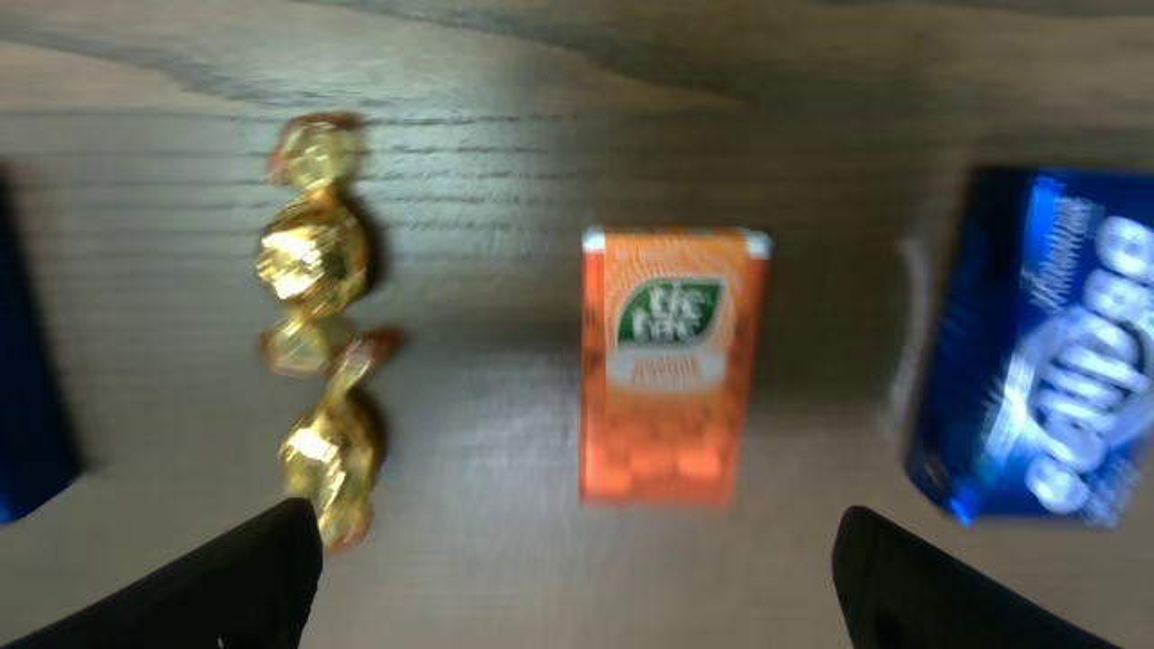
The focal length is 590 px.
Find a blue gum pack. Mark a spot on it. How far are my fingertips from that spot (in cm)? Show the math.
Where the fingertips would meet: pixel (565, 542), depth ≈ 9.6 cm
Blue gum pack: pixel (1044, 352), depth ≈ 11.3 cm
Forward = object depth − fingertip depth = 11.3 − 9.6 = 1.7 cm
Right of the fingertips ≈ 9.4 cm
Down from the fingertips ≈ -3.1 cm
Distance = √(forward² + right² + down²) = √(1.7² + 9.4² + (-3.1)²) = 10.0 cm
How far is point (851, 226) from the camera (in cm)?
13.4
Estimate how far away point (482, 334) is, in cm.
13.9
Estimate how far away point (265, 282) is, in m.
0.13
